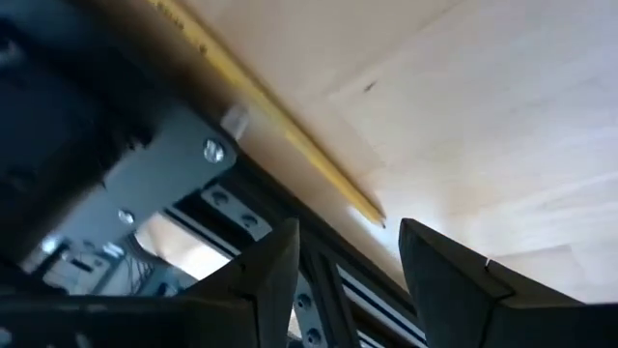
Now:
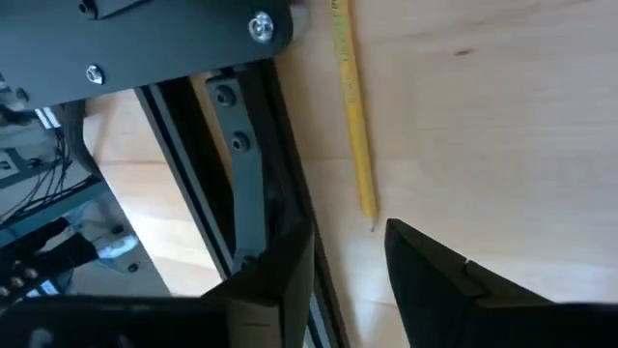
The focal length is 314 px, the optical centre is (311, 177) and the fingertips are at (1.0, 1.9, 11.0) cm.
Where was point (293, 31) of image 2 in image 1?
[235, 137]
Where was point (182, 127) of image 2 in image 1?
[208, 224]
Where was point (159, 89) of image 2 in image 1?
[175, 207]
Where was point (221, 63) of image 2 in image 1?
[202, 181]
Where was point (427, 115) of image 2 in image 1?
[372, 135]
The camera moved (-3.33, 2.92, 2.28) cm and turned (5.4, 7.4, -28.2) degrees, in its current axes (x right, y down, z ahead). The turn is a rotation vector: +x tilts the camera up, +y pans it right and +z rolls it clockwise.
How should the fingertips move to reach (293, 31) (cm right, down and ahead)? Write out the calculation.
Same point in image 1: (235, 137)
Lens distortion: small
Corrected for the turn = (235, 137) rotated by (-5.4, -7.4, 28.2) degrees = (215, 123)
Shift in y = 123 − 31 = 92 px
Pixels from centre = 123 − 177 = -54 px
Depth = (focal length × move down − pixels from centre × move ahead) ÷ shift = (314 × 2.92 − (-54) × 2.28) ÷ 92 = (916.88 − (-123.12)) ÷ 92 = 1040 ÷ 92 = 11.3 cm
Right of the camera = (x − centre x) × depth ÷ focal length = (293 − 311) × 11.3 ÷ 314 = -0.6 cm
Down from the camera = (y − centre y) × depth ÷ focal length = (31 − 177) × 11.3 ÷ 314 = -5.3 cm
From the fingertips = (right, down, depth) − fingertips = (-0.6, -5.3, 11.3) − (1.0, 1.9, 11.0) = (-1.6, -7.2, 0.3) cm
Would the fingertips close on that exact spot? no
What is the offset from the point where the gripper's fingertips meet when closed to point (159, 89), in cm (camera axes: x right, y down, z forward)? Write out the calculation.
Same point in image 1: (175, 207)
Lens distortion: small
Corrected for the turn = (175, 207) rotated by (-5.4, -7.4, 28.2) degrees = (119, 156)
Shift in y = 156 − 89 = 67 px
Pixels from centre = 156 − 177 = -21 px
Depth = (focal length × move down − pixels from centre × move ahead) ÷ shift = (314 × 2.92 − (-21) × 2.28) ÷ 67 = (916.88 − (-47.88)) ÷ 67 = 964.76 ÷ 67 = 14.4 cm
Right of the camera = (x − centre x) × depth ÷ focal length = (159 − 311) × 14.4 ÷ 314 = -7.0 cm
Down from the camera = (y − centre y) × depth ÷ focal length = (89 − 177) × 14.4 ÷ 314 = -4.0 cm
From the fingertips = (right, down, depth) − fingertips = (-7.0, -4.0, 14.4) − (1.0, 1.9, 11.0) = (-8.0, -5.9, 3.4) cm
Would the fingertips close on that exact spot? no
